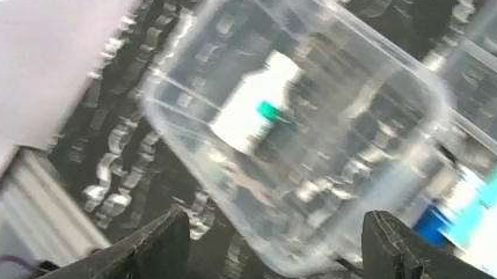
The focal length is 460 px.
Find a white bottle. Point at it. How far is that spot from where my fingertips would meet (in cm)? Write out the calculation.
Where the fingertips would meet: pixel (274, 217), depth ≈ 14.9 cm
White bottle: pixel (248, 116), depth ≈ 43.1 cm
Forward = object depth - fingertip depth = 43.1 - 14.9 = 28.2 cm
Right of the fingertips ≈ -4.0 cm
Down from the fingertips ≈ -6.4 cm
Total distance = √(forward² + right² + down²) = √(28.2² + (-4.0)² + (-6.4)²) = 29.2 cm
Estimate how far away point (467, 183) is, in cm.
35.6
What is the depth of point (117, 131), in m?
0.559
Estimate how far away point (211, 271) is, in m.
0.464
